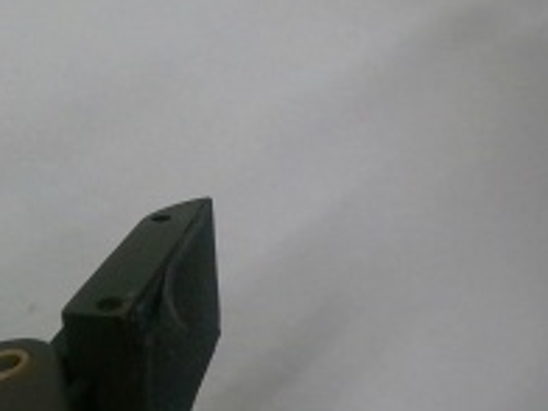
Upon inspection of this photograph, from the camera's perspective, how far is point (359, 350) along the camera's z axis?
15.9cm

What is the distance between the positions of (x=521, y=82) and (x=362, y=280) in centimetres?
11.2

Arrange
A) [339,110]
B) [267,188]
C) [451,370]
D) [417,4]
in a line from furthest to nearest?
[417,4] > [339,110] > [267,188] > [451,370]

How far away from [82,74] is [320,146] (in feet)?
0.25

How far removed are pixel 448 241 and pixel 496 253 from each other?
1.6cm

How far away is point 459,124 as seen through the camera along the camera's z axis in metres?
0.21

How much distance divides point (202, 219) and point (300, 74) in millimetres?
118

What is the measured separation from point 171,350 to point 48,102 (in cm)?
12.4

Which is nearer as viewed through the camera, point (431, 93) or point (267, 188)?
point (267, 188)

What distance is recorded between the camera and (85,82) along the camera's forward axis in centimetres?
19.0

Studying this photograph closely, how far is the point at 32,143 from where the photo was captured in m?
0.18

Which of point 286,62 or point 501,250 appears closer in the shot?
point 501,250

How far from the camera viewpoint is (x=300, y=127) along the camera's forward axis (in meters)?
0.20

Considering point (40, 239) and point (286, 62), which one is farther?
point (286, 62)

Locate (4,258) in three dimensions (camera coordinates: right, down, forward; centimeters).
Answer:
(-6.6, 1.3, 15.7)

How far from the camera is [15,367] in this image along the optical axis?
7.2cm

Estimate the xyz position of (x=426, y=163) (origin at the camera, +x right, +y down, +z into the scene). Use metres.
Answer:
(0.050, -0.014, 0.196)

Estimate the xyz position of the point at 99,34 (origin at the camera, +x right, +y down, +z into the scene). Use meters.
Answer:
(-0.054, -0.053, 0.200)

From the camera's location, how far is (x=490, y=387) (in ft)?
0.52

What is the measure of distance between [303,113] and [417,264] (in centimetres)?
6.2

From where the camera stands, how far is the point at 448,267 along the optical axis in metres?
0.18

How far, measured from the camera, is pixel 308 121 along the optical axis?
0.646 feet

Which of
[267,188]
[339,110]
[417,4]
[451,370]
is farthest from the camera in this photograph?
[417,4]
